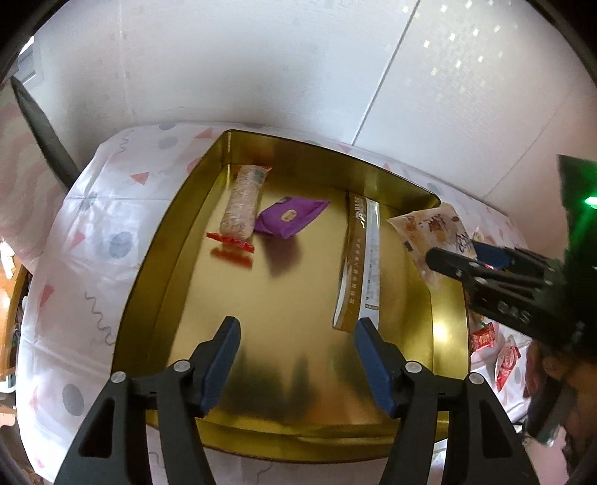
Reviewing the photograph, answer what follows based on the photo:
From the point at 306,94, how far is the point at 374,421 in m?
0.413

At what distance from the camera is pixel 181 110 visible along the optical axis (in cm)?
28.2

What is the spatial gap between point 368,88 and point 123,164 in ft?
1.214

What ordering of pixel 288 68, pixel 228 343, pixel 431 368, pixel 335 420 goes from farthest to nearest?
1. pixel 288 68
2. pixel 431 368
3. pixel 335 420
4. pixel 228 343

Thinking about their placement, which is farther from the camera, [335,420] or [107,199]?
[107,199]

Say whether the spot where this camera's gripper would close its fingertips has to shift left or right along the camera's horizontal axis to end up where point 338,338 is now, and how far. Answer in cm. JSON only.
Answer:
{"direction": "right", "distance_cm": 3.7}

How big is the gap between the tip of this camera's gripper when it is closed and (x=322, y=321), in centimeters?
7.2

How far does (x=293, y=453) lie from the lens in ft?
0.430

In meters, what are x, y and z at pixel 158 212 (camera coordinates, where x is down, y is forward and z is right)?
(-0.047, 0.213, -0.151)

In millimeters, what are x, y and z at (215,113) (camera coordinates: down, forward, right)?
(-229, 298, -130)

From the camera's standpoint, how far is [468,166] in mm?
349

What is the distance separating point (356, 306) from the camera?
0.672ft

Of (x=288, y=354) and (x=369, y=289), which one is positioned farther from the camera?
(x=369, y=289)

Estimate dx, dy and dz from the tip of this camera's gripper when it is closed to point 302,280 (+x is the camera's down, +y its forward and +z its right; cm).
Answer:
(-1.3, 8.0, 0.6)

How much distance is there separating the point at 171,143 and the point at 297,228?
24.1cm

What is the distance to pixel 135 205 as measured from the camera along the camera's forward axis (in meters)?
0.210

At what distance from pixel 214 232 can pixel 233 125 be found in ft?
0.683

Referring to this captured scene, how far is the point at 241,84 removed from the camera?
25.9 centimetres

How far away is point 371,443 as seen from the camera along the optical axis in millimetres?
144

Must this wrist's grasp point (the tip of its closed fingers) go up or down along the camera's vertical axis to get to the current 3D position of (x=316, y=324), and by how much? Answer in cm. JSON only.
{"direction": "down", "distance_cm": 2.5}

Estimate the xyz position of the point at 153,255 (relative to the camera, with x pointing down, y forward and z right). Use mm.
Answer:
(-1, 146, -106)

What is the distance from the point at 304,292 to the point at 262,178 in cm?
12.8

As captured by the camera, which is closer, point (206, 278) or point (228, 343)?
point (228, 343)

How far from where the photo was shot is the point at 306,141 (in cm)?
32.4

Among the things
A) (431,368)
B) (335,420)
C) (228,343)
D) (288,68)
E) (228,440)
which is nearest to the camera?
(228,343)

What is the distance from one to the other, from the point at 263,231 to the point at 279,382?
13.4 centimetres

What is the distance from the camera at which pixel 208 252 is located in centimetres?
20.2
